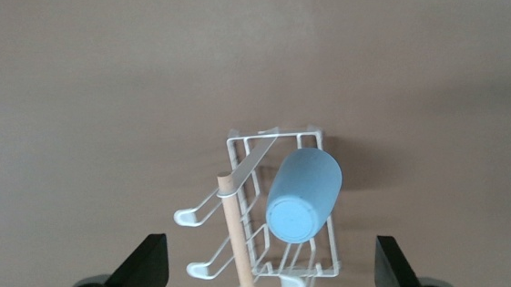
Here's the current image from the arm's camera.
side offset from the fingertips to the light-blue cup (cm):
2.2 to the right
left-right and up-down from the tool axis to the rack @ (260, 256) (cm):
4.0 to the left, 17.1 down
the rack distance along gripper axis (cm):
35.5
